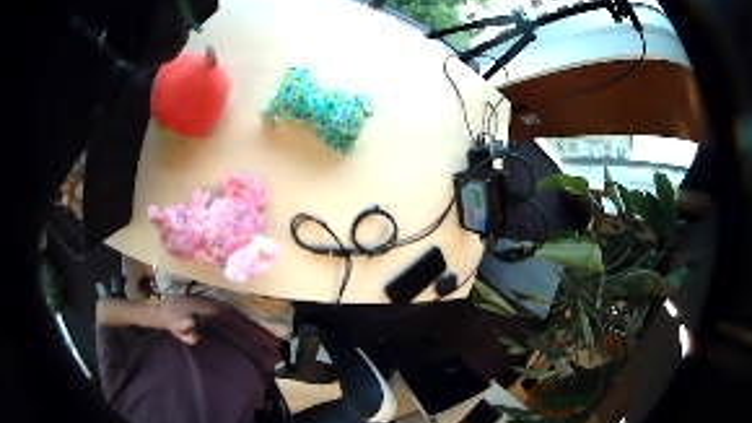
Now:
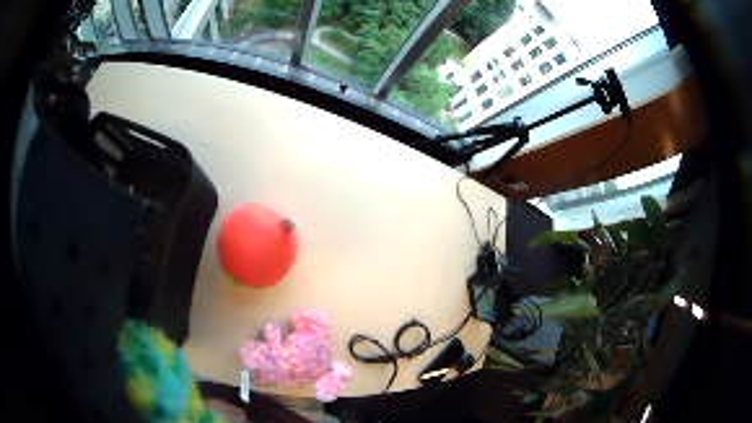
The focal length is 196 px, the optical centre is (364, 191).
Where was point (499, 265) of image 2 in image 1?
[495, 160]
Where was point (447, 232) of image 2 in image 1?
[428, 108]
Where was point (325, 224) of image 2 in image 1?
[269, 78]
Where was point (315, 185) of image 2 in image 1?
[262, 41]
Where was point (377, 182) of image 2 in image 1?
[337, 39]
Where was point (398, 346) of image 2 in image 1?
[355, 237]
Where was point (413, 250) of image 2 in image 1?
[380, 118]
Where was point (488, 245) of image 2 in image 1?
[483, 137]
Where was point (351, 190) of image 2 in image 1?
[303, 45]
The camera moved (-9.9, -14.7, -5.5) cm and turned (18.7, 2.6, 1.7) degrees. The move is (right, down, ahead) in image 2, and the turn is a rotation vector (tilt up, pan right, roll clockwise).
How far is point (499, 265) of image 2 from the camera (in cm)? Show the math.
Match in image 1: (495, 160)
Lens distortion: too large to triangulate
Estimated depth ≈ 44.3 cm
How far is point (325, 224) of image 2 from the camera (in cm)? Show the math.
Match in image 1: (269, 78)
Lens distortion: too large to triangulate
Estimated depth ≈ 36.3 cm
